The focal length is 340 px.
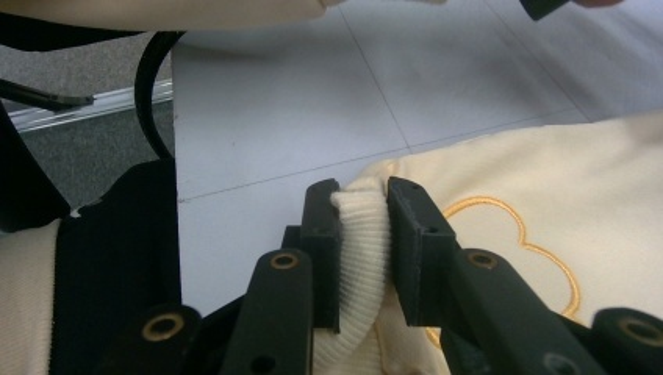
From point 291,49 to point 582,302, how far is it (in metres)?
0.18

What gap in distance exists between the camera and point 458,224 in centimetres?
11.2

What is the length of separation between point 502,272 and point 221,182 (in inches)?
4.86

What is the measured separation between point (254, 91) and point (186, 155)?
50 mm

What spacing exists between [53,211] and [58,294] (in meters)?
0.15

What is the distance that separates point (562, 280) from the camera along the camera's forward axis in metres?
0.13

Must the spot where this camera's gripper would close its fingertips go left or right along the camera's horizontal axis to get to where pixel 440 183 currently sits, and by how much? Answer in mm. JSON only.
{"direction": "right", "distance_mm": 28}

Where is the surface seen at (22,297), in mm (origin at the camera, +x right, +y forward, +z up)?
(-166, 182, -60)

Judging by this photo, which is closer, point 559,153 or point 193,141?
point 559,153

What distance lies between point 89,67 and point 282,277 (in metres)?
1.42

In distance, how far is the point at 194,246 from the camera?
0.14 meters

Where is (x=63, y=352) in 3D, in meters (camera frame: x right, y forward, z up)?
(-0.132, 0.166, -0.082)

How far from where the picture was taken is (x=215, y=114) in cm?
17.4

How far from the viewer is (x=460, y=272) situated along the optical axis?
65mm

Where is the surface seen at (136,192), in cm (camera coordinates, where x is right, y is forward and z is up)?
(-12.8, 22.3, -0.4)

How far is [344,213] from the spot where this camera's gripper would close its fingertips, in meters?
0.02

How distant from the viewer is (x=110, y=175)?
3.034 ft

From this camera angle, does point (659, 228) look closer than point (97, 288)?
Yes

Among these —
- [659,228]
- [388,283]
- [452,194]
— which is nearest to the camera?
[388,283]

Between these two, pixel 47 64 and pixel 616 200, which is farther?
pixel 47 64

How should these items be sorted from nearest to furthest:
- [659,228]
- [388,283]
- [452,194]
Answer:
[388,283] → [452,194] → [659,228]

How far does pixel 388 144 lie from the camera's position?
0.16 m

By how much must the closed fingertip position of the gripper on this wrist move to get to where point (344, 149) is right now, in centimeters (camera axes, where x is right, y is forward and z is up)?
(-0.2, 5.0, 2.5)

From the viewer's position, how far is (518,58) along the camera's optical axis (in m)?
0.19

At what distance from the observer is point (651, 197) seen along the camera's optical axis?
0.467ft

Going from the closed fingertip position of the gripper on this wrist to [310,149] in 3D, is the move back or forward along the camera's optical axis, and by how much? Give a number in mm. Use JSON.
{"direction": "forward", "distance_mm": 50}

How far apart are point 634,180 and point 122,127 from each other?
115.5cm
